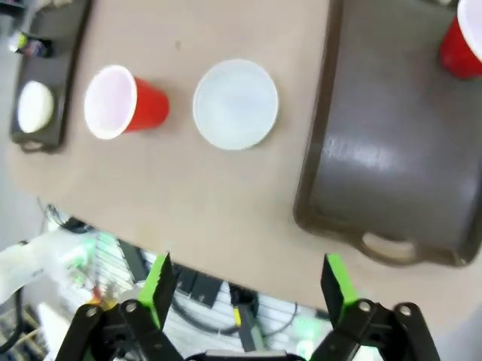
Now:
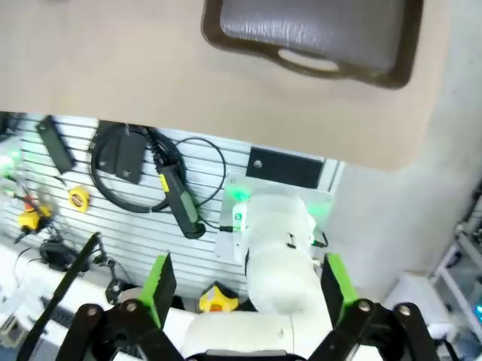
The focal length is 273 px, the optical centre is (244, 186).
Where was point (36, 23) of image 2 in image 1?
[123, 153]
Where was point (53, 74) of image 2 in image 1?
[140, 210]
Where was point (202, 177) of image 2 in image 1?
[273, 313]
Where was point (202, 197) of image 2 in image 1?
[270, 329]
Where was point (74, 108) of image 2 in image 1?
[161, 249]
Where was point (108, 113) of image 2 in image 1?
[195, 263]
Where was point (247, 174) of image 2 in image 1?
[315, 316]
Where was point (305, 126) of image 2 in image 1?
[376, 298]
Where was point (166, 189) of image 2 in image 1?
[238, 322]
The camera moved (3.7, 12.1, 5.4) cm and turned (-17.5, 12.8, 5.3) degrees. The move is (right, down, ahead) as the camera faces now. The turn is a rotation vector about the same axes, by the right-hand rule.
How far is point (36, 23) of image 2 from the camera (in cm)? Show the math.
In image 1: (123, 153)
Lens distortion: too large to triangulate
Estimated depth ~ 31.1 cm
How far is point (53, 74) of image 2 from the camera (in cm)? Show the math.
In image 1: (140, 210)
Lens distortion: too large to triangulate
Estimated depth ~ 35.4 cm
